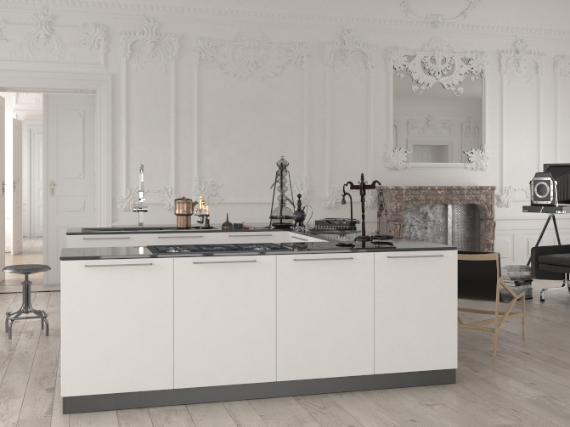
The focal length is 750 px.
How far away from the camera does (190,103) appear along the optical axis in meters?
9.33

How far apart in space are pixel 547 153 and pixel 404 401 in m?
7.17

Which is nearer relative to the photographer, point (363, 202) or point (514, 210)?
point (363, 202)

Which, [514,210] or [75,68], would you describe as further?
[514,210]

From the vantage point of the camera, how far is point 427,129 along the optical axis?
1019 cm

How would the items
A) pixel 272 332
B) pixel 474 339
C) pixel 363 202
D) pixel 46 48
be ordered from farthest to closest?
1. pixel 46 48
2. pixel 474 339
3. pixel 363 202
4. pixel 272 332

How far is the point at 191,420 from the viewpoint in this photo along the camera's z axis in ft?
13.6

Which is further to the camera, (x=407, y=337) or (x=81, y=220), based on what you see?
(x=81, y=220)

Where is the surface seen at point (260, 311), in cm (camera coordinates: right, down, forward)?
(-15, 59, 453)

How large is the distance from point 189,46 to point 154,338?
5.68 metres

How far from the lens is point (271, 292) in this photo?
454cm

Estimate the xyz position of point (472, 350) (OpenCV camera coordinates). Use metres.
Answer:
(1.45, 1.06, 5.87)

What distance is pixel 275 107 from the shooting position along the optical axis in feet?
31.5

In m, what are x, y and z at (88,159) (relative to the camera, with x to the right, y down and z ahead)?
(-2.51, -0.70, 9.57)

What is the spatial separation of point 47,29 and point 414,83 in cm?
478

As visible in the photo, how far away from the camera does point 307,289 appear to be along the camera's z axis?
15.1 feet

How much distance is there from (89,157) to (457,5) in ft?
17.4

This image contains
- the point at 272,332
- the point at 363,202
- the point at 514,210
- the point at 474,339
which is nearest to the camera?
the point at 272,332

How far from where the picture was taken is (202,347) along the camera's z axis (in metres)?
4.45

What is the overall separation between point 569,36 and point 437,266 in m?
7.24

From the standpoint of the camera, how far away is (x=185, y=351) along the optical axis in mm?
4422

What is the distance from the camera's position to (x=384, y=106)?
32.8 feet

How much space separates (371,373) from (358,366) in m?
0.10
